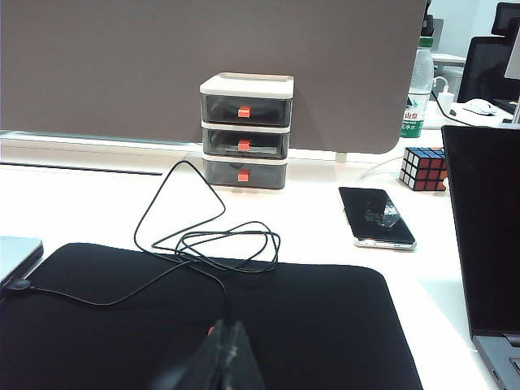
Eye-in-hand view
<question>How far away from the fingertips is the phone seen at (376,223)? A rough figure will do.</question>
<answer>418 mm</answer>
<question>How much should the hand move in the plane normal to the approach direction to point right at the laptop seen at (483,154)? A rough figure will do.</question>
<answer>right: 199 mm and down: 62 mm</answer>
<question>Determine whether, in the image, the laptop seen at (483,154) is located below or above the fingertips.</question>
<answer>above</answer>
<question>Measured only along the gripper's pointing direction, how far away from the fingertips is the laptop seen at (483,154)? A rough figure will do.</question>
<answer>244 mm</answer>
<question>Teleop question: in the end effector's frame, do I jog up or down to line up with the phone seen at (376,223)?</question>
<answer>down</answer>
